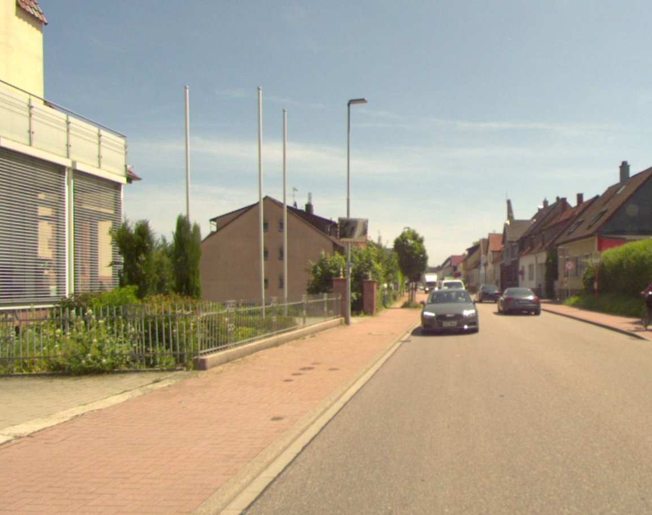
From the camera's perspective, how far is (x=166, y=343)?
10.6 meters

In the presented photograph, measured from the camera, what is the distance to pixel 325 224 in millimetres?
53856

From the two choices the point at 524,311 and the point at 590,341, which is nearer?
the point at 590,341

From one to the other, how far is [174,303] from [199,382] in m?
2.91

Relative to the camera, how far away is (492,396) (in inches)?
281

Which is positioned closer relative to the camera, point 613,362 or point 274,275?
point 613,362

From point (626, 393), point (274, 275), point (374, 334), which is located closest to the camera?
point (626, 393)

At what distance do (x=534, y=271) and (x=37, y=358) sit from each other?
4784cm

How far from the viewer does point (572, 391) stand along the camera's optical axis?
684cm

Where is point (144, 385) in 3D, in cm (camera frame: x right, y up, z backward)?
(-274, -208, -923)

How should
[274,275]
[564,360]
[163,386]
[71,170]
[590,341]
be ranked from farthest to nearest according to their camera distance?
[274,275] → [71,170] → [590,341] → [564,360] → [163,386]

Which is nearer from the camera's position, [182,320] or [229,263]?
[182,320]

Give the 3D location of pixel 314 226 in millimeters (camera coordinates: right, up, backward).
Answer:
(-431, 2994, -52607)

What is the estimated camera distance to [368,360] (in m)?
11.2

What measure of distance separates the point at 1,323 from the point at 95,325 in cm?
202

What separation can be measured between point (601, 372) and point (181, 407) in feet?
22.0

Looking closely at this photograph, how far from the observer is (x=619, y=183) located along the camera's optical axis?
3779 cm

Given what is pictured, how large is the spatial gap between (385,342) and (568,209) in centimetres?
4912

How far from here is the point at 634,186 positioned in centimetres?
3268

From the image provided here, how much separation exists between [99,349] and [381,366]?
16.1ft

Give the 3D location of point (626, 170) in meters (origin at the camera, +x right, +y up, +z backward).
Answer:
(23.07, 6.88, -35.95)

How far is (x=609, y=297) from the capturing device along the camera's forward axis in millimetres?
22529

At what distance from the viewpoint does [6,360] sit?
10.8m
